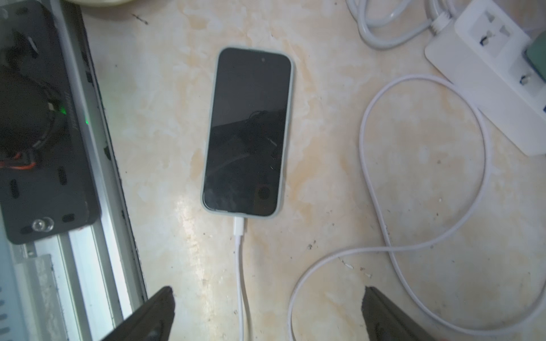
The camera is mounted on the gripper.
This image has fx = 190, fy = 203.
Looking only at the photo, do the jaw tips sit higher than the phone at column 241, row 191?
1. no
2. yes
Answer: 1.
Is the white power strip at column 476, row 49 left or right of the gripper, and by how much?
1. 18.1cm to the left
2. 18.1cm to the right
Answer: 2.
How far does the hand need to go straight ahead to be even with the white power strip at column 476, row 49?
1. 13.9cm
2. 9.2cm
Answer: 1.
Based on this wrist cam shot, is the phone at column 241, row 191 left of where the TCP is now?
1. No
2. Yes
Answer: 2.
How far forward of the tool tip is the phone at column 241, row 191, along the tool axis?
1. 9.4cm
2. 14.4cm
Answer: 1.
